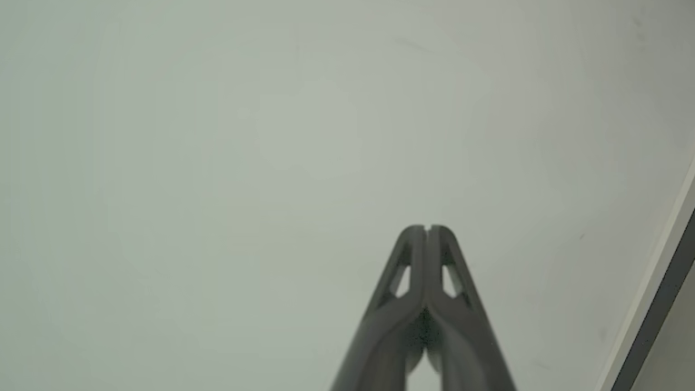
pixel <351, 65> z-depth:
54.0 cm
depth at pixel <419, 126>:
56.5 cm
pixel <570, 194> depth value:
58.7 cm
proximity winner pixel <563, 155> vs pixel <499, 273>:
pixel <563, 155>
pixel <322, 199> depth estimate:
62.7 cm
depth of pixel <243, 56>:
54.9 cm
